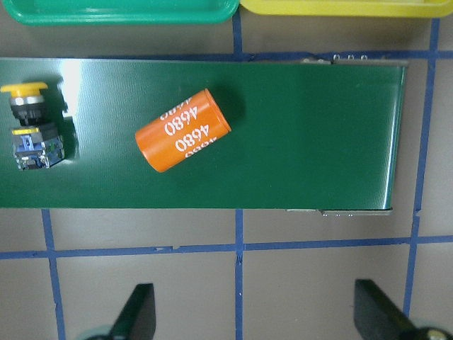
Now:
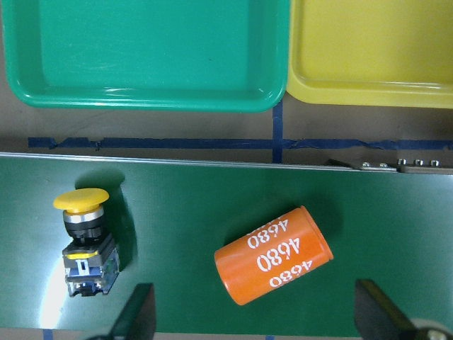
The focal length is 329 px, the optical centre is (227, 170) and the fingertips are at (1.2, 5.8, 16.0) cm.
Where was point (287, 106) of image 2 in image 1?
[245, 22]
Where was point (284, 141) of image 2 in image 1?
[244, 54]
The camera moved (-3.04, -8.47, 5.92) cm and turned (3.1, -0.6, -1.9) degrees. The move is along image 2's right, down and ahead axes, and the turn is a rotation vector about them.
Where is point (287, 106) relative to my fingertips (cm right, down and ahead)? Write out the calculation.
Match in image 1: (245, 22)
Lens distortion: small
Corrected for the turn = (245, 22) rotated by (-3.1, 0.6, 1.9) degrees = (253, 44)
Parallax in y = 44 - 106 = -62 px
Pixels from centre = 44 - 170 = -126 px
Depth = (focal length * move down - pixels from centre * move ahead) / parallax = (329 * (-8.47) - (-126) * 5.92) / (-62) = (-2786.63 - (-745.92)) / (-62) = -2040.71 / (-62) = 32.9 cm
Right of the camera = (x - centre x) * depth / focal length = (287 - 227) * 32.9 / 329 = 6.0 cm
Down from the camera = (y - centre y) * depth / focal length = (106 - 170) * 32.9 / 329 = -6.4 cm
From the fingertips = (right, down, depth) - fingertips = (6.0, -6.4, 32.9) - (1.2, 5.8, 16.0) = (4.8, -12.2, 16.9) cm
Between the fingers? no
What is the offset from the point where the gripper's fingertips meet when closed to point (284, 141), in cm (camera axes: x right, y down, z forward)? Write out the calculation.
Match in image 1: (244, 54)
Lens distortion: small
Corrected for the turn = (244, 54) rotated by (-3.1, 0.6, 1.9) degrees = (251, 74)
Parallax in y = 74 - 141 = -67 px
Pixels from centre = 74 - 170 = -96 px
Depth = (focal length * move down - pixels from centre * move ahead) / parallax = (329 * (-8.47) - (-96) * 5.92) / (-67) = (-2786.63 - (-568.32)) / (-67) = -2218.31 / (-67) = 33.1 cm
Right of the camera = (x - centre x) * depth / focal length = (284 - 227) * 33.1 / 329 = 5.7 cm
Down from the camera = (y - centre y) * depth / focal length = (141 - 170) * 33.1 / 329 = -2.9 cm
From the fingertips = (right, down, depth) - fingertips = (5.7, -2.9, 33.1) - (1.2, 5.8, 16.0) = (4.5, -8.7, 17.1) cm
Between the fingers? no
